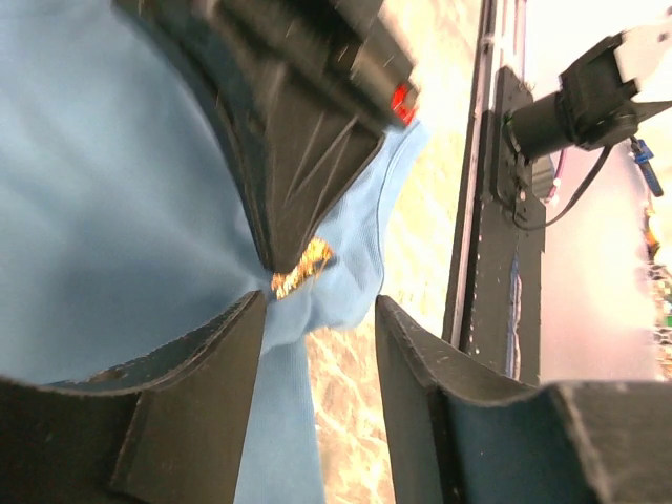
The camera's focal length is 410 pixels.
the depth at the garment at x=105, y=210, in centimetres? About 20 cm.
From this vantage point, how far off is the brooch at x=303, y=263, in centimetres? About 20 cm.
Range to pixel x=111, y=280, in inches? About 8 in.
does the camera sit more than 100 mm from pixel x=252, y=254 Yes.
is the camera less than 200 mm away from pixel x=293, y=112 Yes.
